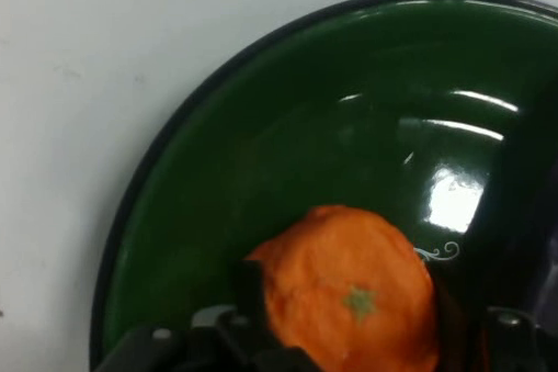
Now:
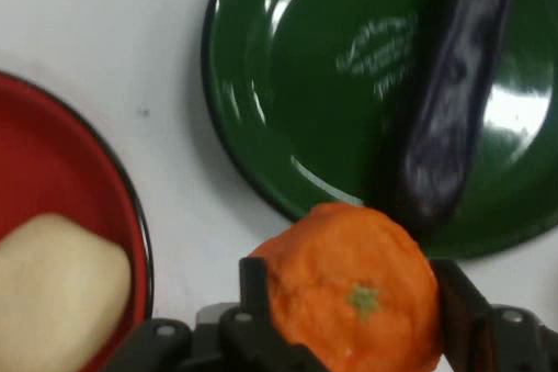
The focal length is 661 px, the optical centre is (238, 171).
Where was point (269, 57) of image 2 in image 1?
[217, 273]
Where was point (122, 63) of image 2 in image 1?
out of view
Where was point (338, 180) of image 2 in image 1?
out of view
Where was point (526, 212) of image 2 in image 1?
out of view
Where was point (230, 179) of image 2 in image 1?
out of view
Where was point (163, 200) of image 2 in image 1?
out of view
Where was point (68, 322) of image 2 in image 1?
out of view
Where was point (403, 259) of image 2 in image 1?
moved
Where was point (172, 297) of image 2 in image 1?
out of view
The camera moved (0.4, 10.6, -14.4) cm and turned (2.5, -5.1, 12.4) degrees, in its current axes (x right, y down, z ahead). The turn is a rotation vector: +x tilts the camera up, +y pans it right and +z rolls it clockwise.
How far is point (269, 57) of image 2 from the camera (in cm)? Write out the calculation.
Match in image 1: (217, 273)
Lens distortion: small
Corrected for the turn = (217, 273) rotated by (-2.5, 5.1, -12.4) degrees = (301, 299)
Disparity in y = 299 − 57 = 242 px
Pixels from centre = 299 − 171 = 128 px
Depth = (focal length × move down − pixels from centre × move ahead) ÷ disparity = (661 × 10.6 − 128 × (-14.4)) ÷ 242 = (7006.6 − (-1843.2)) ÷ 242 = 8849.8 ÷ 242 = 36.6 cm
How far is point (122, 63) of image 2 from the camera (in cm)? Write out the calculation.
Match in image 1: out of view, so can't triangulate
Depth by eye ≈ 37.9 cm
